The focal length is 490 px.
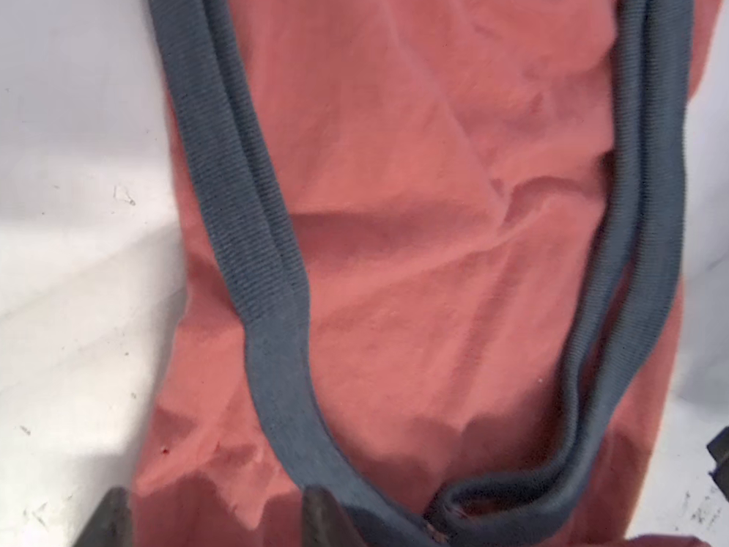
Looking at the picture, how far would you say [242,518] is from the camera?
0.160 metres

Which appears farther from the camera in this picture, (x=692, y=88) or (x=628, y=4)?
(x=692, y=88)

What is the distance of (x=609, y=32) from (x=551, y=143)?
45 mm

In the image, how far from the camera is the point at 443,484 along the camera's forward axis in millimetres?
222

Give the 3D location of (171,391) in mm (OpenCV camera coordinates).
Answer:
(-59, 34, 142)

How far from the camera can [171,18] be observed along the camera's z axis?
0.120 metres

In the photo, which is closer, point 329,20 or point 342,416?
point 329,20

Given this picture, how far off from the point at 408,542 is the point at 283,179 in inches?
5.08

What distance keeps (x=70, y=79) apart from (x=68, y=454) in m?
0.102

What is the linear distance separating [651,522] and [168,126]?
1.052 feet

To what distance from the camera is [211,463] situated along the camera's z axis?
156mm

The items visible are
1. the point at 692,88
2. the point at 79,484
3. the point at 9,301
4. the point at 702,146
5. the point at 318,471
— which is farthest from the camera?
the point at 702,146

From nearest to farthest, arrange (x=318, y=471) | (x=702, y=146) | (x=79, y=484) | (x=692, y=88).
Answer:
(x=79, y=484), (x=318, y=471), (x=692, y=88), (x=702, y=146)

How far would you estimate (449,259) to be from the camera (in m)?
0.198

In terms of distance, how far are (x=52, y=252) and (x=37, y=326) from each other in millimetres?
20

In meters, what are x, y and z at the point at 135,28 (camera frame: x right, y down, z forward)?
(-0.062, -0.063, 0.121)

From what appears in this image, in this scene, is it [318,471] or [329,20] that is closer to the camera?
[329,20]

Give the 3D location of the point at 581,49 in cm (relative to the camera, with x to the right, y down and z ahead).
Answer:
(7.9, -8.1, 21.4)

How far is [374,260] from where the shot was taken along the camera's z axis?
17.7 centimetres

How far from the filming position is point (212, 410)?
0.148 meters

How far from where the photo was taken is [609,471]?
0.883ft

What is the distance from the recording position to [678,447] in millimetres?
324

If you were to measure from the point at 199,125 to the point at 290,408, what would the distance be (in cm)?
8.6
